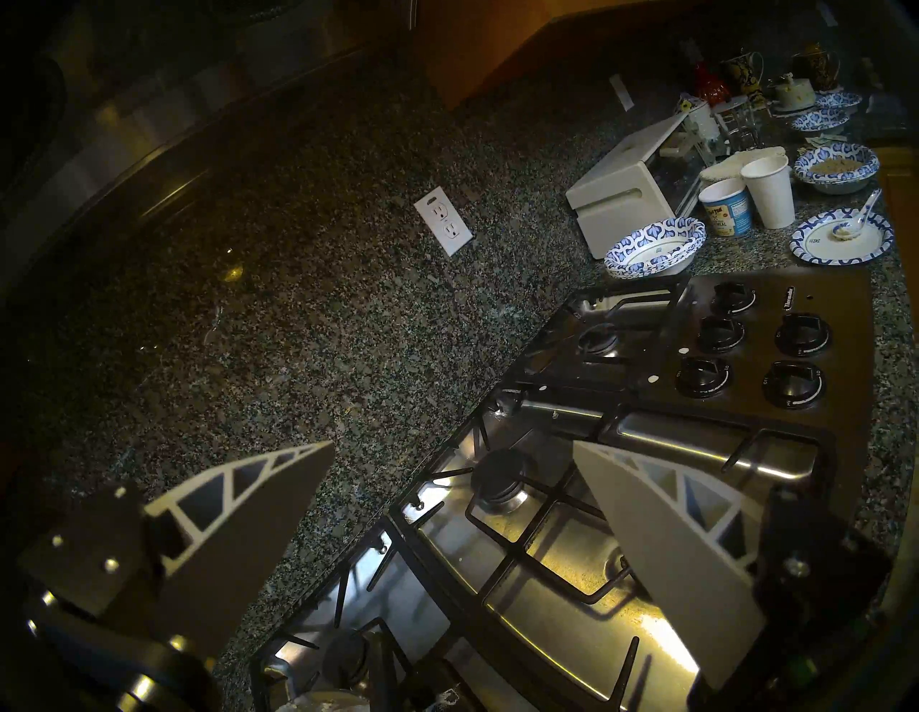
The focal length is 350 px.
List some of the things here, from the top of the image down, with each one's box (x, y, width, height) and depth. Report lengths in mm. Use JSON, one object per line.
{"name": "brown patterned pitcher", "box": [721, 52, 44, 57], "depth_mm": 940}
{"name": "red bottle", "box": [694, 62, 38, 45], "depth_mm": 1027}
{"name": "white bread box", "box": [566, 113, 140, 146], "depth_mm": 651}
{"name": "white paper cup", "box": [741, 155, 53, 74], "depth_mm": 455}
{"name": "white paper cup", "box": [699, 178, 53, 58], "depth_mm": 540}
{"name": "white electrical outlet", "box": [414, 186, 58, 70], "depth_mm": 624}
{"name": "blue patterned bowl", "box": [604, 217, 102, 61], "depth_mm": 650}
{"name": "stainless steel gas stove", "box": [252, 269, 621, 442], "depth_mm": 362}

